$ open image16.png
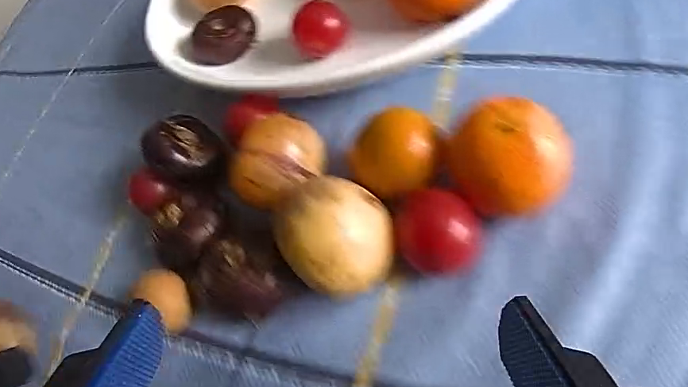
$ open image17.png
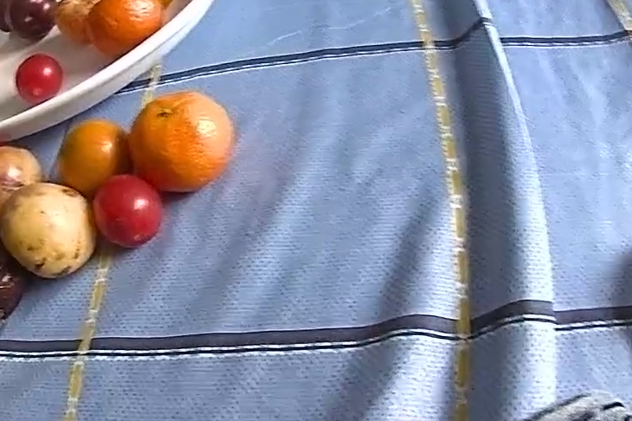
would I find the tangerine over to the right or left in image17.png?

left

